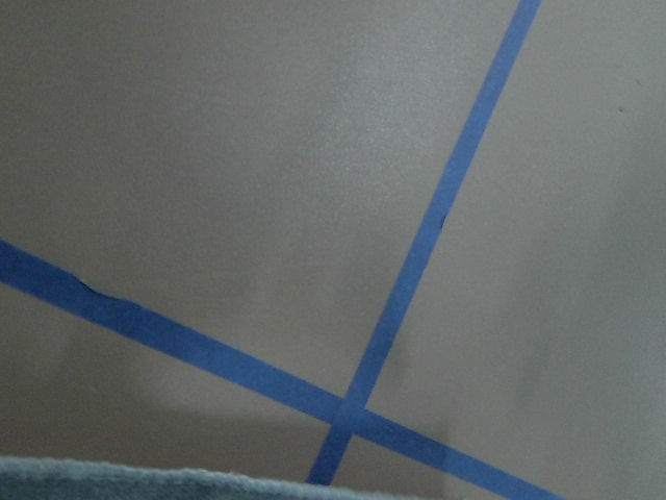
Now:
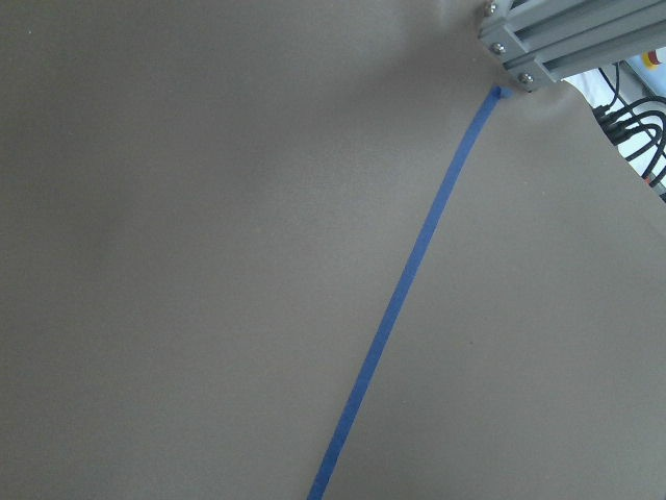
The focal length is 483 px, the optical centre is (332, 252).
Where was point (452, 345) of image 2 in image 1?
[595, 107]
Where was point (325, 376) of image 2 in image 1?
[425, 98]
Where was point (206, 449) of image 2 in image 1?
[251, 159]
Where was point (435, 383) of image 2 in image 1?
[573, 156]
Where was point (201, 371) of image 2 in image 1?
[243, 31]
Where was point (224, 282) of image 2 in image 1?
out of view
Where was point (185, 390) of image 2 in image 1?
[219, 54]
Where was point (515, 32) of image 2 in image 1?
out of view
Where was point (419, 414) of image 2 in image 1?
[553, 194]
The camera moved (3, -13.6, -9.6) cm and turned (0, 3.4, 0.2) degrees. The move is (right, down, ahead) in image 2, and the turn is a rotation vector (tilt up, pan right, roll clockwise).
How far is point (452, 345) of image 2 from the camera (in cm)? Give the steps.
Same point in image 1: (595, 107)
Lens distortion: small
Corrected for the turn = (595, 107) rotated by (0, -3.4, -0.2) degrees = (558, 110)
Disparity in y = 110 − 345 = -235 px
Pixels from centre = 110 − 252 = -142 px
Depth = (focal length × move down − pixels from centre × move ahead) ÷ disparity = (483 × (-13.6) − (-142) × (-9.6)) ÷ (-235) = (-6568.8 − 1363.2) ÷ (-235) = -7932 ÷ (-235) = 33.8 cm
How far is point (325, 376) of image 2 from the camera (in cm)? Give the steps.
Same point in image 1: (425, 98)
Lens distortion: small
Corrected for the turn = (425, 98) rotated by (0, -3.4, -0.2) degrees = (395, 99)
Disparity in y = 99 − 376 = -277 px
Pixels from centre = 99 − 252 = -153 px
Depth = (focal length × move down − pixels from centre × move ahead) ÷ disparity = (483 × (-13.6) − (-153) × (-9.6)) ÷ (-277) = (-6568.8 − 1468.8) ÷ (-277) = -8037.6 ÷ (-277) = 29.0 cm
